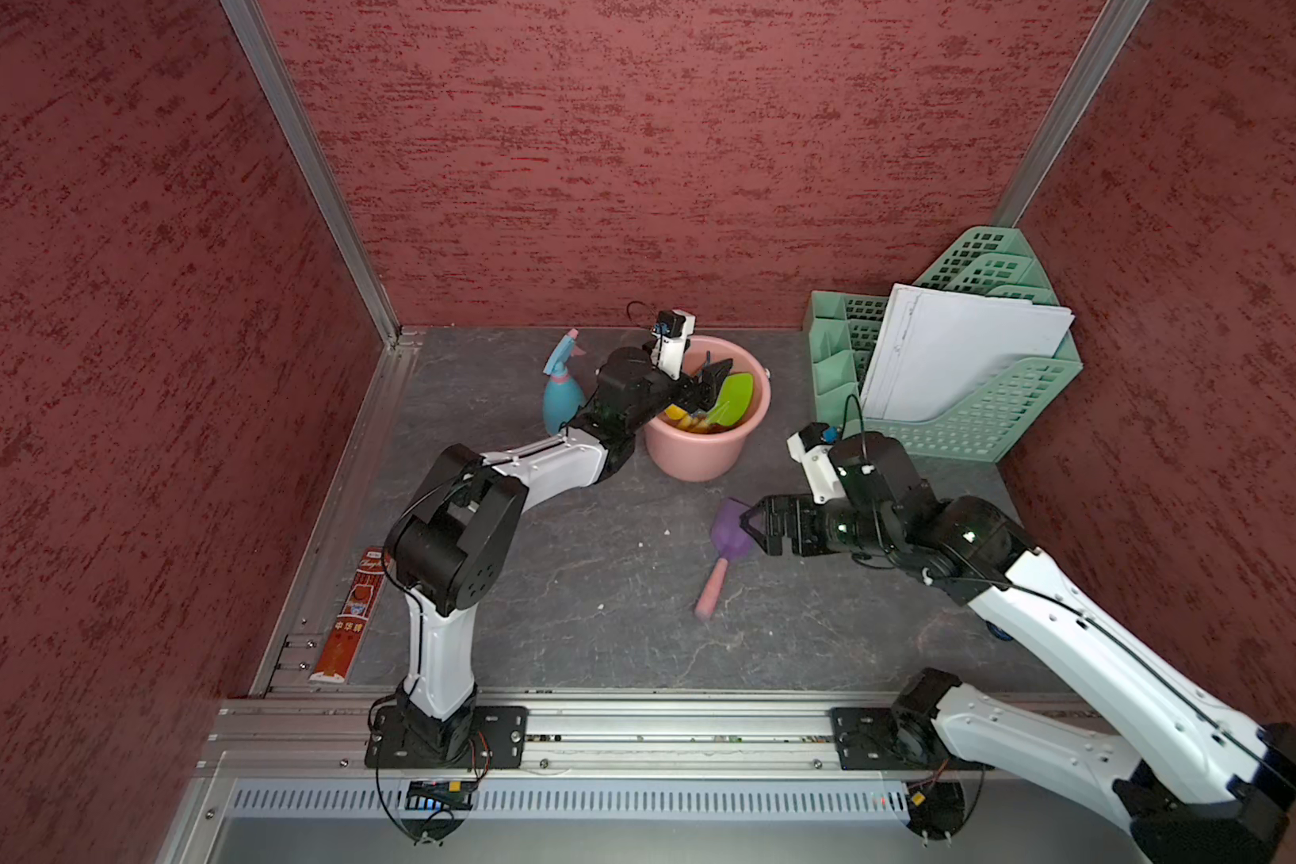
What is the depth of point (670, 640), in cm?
83.9
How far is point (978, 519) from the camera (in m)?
0.496
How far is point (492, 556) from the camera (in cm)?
52.4
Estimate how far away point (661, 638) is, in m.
0.839
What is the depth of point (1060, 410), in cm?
91.1
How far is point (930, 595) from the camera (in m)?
0.889
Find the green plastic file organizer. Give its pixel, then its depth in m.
(962, 365), 0.933 m
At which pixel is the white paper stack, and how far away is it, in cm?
(926, 350), 92.5 cm
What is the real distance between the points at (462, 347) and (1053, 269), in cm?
108.6
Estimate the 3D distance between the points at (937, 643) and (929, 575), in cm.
45.0
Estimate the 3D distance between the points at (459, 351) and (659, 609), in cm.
66.4
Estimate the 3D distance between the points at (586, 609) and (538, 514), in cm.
17.6
